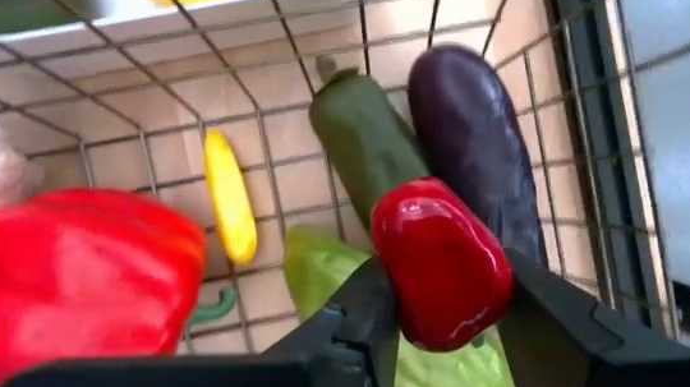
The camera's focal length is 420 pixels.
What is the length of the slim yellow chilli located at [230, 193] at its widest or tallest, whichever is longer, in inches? Approx. 2.7 inches
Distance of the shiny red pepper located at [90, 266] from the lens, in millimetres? Approx. 138 millimetres
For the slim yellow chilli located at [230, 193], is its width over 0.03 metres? No
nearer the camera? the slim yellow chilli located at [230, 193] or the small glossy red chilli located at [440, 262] The small glossy red chilli
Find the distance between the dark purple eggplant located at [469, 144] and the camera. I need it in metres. Approx. 0.174 metres
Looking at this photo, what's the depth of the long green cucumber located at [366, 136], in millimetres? Approx. 178 millimetres
